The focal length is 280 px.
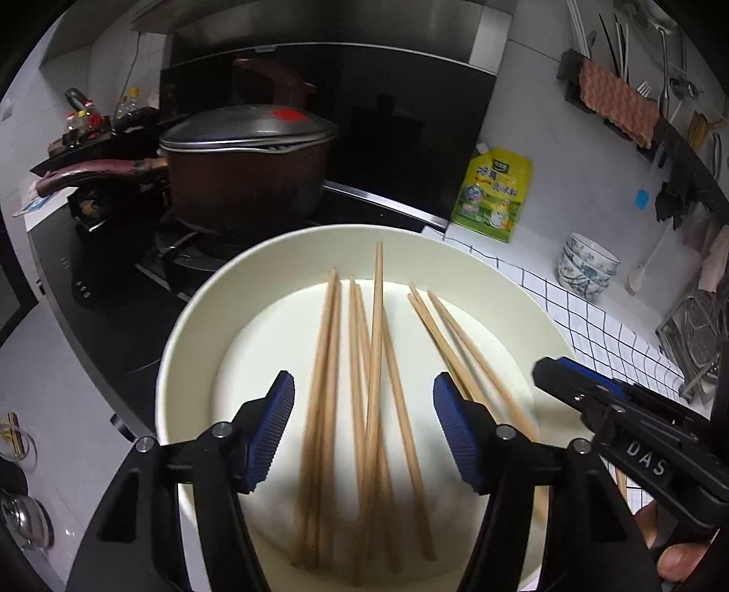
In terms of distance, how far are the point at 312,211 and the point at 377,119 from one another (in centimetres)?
26.2

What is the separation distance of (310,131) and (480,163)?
1.203 feet

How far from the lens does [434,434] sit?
0.584 feet

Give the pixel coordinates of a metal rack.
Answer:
[697,337]

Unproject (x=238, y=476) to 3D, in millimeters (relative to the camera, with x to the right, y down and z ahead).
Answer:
(-35, 48, 62)

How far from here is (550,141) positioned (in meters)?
0.367

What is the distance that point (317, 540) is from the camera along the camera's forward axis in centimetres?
11.2

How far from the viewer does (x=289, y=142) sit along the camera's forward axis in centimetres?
19.5

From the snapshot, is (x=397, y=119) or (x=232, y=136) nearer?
(x=232, y=136)

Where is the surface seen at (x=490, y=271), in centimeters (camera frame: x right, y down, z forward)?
(11.9, -3.3, 24.4)

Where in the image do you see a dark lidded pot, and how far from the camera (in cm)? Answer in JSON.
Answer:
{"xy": [246, 169], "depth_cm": 19.5}

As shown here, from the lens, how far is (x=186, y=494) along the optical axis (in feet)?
0.248

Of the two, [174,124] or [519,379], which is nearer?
[519,379]

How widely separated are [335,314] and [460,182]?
0.345 m

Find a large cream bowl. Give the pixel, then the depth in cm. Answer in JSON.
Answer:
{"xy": [192, 328], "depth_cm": 14.4}

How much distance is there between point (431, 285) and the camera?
0.278 m

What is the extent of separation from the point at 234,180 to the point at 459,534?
1.023 feet

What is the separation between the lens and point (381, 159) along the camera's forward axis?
45.1 centimetres

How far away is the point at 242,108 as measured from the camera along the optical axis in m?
0.207

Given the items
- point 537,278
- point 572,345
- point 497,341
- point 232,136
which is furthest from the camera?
point 537,278
